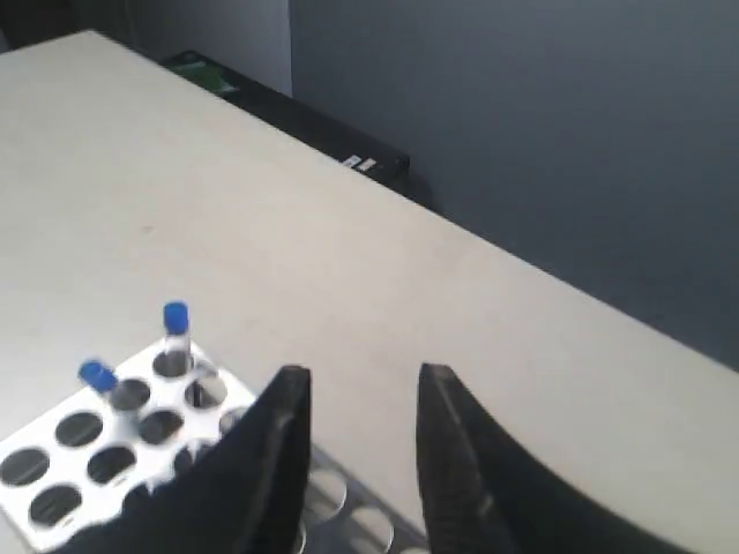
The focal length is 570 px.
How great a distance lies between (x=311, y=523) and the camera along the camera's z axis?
0.245 m

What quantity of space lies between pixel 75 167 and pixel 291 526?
1.769 feet

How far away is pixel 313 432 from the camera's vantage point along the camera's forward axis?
0.365 meters

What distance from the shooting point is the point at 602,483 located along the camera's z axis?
0.356 meters

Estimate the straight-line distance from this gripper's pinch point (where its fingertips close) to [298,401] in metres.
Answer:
0.025

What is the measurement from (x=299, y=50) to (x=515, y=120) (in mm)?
444

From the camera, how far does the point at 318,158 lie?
591 millimetres

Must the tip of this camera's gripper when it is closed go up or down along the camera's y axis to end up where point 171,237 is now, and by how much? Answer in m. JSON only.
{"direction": "up", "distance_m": 0.046}

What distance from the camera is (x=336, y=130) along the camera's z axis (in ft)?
3.268

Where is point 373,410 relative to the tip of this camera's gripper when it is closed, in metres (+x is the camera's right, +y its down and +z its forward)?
(0.004, 0.073, 0.260)

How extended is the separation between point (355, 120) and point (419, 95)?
17.0cm

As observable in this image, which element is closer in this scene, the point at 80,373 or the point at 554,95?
the point at 80,373

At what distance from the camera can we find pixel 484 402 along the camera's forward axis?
0.391 m

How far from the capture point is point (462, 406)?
0.317 feet

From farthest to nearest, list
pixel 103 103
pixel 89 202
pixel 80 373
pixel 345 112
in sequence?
pixel 345 112 → pixel 103 103 → pixel 89 202 → pixel 80 373

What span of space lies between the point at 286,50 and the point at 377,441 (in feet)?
2.819

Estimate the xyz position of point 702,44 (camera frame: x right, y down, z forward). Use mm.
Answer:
(338, -211, 580)

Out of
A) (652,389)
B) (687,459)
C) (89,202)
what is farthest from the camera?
(89,202)

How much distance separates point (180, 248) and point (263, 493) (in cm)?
43.3

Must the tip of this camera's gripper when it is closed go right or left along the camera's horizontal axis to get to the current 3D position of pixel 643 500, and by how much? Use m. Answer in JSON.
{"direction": "right", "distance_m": 0.168}

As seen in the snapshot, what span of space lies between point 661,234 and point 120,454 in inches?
26.01

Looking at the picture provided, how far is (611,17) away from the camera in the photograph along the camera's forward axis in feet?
2.060

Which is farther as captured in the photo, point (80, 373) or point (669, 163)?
point (669, 163)

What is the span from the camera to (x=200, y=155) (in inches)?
22.81

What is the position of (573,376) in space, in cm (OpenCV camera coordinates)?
(14.8, 8.9, 41.3)

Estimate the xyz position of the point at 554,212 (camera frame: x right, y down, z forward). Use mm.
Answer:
(263, -57, 803)

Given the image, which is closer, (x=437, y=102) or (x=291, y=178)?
(x=291, y=178)
